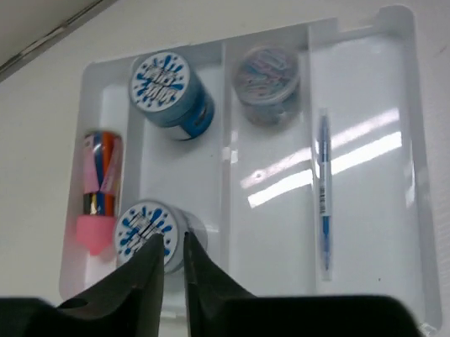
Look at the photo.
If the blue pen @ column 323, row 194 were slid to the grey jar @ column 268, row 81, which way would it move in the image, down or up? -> up
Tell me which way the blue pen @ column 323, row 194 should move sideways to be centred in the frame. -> left
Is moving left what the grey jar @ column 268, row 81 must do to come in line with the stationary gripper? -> Yes.
